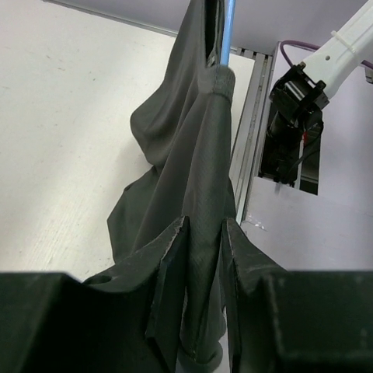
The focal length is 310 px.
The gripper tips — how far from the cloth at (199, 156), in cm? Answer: roughly 3.3 centimeters
